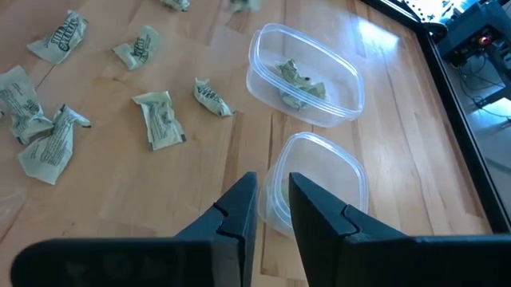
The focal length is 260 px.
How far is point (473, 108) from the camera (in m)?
2.69
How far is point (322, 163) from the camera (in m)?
0.24
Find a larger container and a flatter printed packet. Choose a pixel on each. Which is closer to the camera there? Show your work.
Larger container: pixel (281, 44), depth ≈ 34.1 cm
Flatter printed packet: pixel (52, 48), depth ≈ 22.2 cm
Comparison: 22.2 < 34.1
Answer: flatter printed packet
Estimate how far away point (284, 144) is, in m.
0.29
